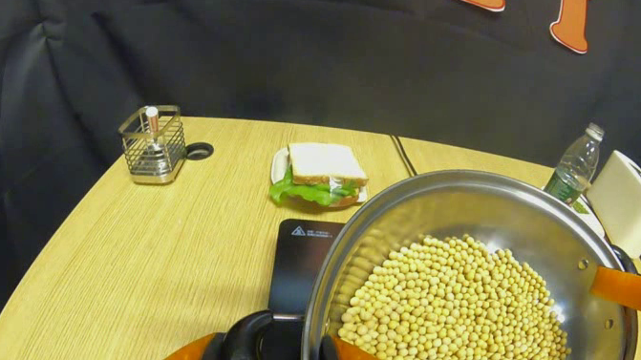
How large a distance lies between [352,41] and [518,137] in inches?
19.24

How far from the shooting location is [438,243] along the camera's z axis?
9.51 inches

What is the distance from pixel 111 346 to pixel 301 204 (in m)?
0.320

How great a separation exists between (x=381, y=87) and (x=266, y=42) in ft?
0.863

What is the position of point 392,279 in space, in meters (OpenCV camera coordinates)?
(0.056, 0.082, 0.212)

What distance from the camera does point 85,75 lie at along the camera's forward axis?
56.3 centimetres

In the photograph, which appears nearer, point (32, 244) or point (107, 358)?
point (107, 358)

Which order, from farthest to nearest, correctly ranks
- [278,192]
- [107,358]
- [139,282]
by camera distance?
1. [278,192]
2. [139,282]
3. [107,358]

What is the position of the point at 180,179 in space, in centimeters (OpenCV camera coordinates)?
(-22.2, -0.5, 45.0)

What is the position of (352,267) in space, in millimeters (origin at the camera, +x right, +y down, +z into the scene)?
(22, 64, 191)

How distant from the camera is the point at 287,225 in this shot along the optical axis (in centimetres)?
33.1

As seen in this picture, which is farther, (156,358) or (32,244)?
(32,244)

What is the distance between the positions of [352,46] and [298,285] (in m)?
0.520

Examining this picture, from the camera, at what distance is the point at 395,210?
20.9 cm

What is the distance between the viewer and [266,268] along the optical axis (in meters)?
0.325

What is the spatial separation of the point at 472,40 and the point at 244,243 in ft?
2.000

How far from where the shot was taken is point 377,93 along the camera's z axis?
0.636m

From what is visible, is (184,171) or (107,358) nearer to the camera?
(107,358)

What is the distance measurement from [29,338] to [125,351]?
0.127 metres

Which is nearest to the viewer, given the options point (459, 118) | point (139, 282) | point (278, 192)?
point (139, 282)

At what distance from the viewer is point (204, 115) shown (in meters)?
0.695

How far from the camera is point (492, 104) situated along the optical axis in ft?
2.007

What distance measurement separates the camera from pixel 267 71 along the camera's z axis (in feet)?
2.014
